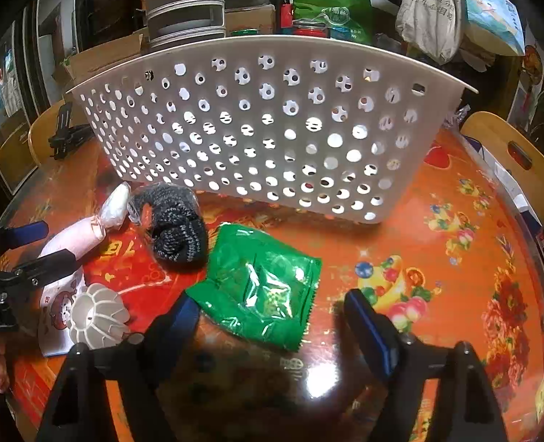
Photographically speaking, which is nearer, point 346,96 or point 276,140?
point 346,96

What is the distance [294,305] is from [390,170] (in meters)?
0.092

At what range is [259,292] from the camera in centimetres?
11.5

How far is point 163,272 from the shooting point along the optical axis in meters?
0.139

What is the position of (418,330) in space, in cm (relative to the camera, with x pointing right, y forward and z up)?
(9.5, 10.8, -6.9)

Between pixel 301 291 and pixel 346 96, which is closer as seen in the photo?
pixel 346 96

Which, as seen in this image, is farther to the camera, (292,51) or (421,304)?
(421,304)

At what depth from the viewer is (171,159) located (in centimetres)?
14.7

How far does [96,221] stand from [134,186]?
0.071 m

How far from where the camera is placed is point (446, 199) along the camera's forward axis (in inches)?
7.60

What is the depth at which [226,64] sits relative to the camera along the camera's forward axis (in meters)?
0.084

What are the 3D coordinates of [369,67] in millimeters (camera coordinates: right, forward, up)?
(40, 71, 65)

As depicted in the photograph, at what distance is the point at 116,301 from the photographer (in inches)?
3.81

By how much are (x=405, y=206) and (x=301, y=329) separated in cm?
15.3

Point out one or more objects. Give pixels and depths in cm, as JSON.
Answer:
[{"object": "green foil packet", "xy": [263, 292], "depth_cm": 11.5}, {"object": "white perforated basket", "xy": [274, 129], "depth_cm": 10.9}]

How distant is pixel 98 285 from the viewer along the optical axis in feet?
0.319

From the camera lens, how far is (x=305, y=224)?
0.550ft

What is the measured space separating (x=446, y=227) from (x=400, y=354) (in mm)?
164
